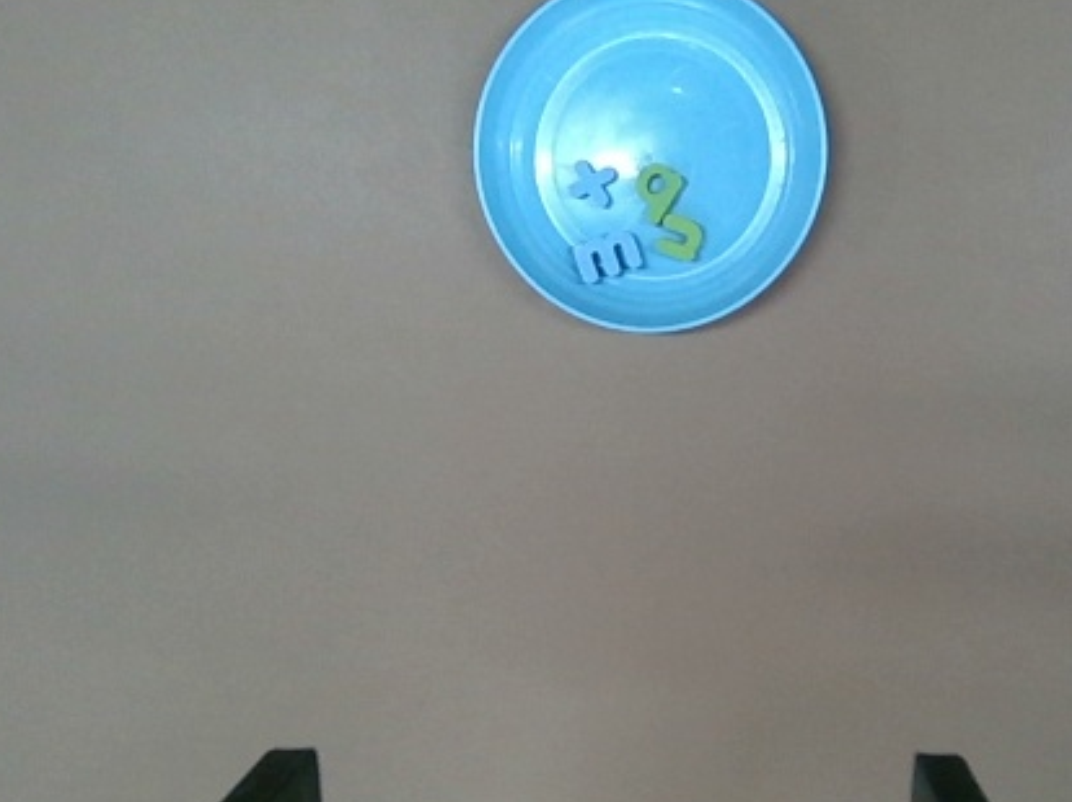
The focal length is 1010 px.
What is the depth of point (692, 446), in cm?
61.3
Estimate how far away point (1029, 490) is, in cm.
60.4
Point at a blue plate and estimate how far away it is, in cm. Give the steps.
Location: (651, 122)
Endpoints: (524, 23), (777, 276)
Size in pixels = √((777 - 524)² + (276 - 23)²) = 358 px
Real size ≈ 20.0 cm
Depth = focal length × real size / size in pixels = 1010 × 20.0 / 358 = 56.4 cm
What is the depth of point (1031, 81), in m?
0.56
